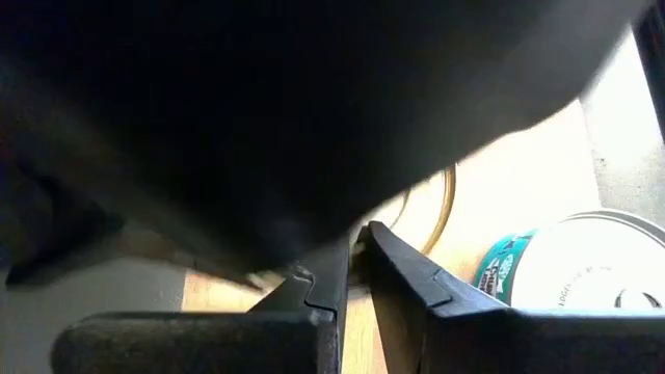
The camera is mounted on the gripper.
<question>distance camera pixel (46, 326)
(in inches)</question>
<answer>6.6</answer>
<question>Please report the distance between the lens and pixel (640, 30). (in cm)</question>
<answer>25.4</answer>
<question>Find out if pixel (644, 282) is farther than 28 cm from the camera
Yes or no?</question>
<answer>no</answer>
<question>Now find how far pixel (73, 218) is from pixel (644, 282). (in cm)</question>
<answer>19.2</answer>
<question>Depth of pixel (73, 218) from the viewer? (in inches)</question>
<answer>3.1</answer>
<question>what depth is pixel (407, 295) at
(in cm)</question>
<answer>6.7</answer>
